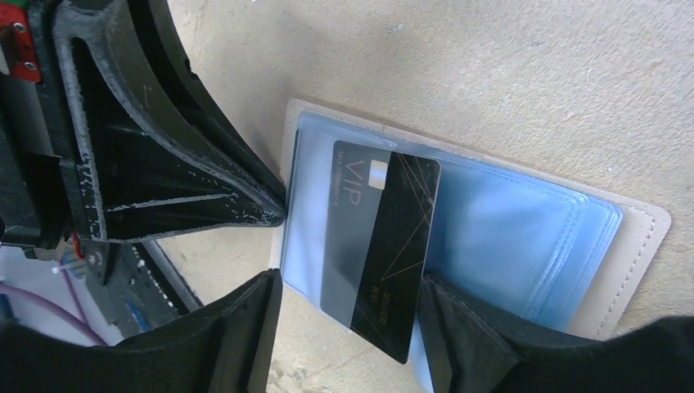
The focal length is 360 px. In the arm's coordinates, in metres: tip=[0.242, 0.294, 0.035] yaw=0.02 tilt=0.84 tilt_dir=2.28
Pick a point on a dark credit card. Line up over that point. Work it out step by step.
Dark credit card: pixel (384, 182)
Where the gripper would land: (362, 257)
Error right in the image ≈ 0.010 m
Error up in the image ≈ 0.034 m
Image right, in the arm's axes = (cos(yaw), sin(yaw)) = (cos(0.02), sin(0.02)) = (1.000, 0.020)
Image up, in the arm's axes = (-sin(yaw), cos(yaw)) = (-0.020, 1.000)
Move = error right × image right + error up × image up = 0.010 × (1.000, 0.020) + 0.034 × (-0.020, 1.000) = (0.009, 0.034) m
New position = tip + move = (0.242, 0.294) + (0.009, 0.034) = (0.251, 0.328) m
Length of the move = √(0.009² + 0.034²) = 0.035 m
Already lined up (within 0.02 m)? 0.035 ≥ 0.02, so no
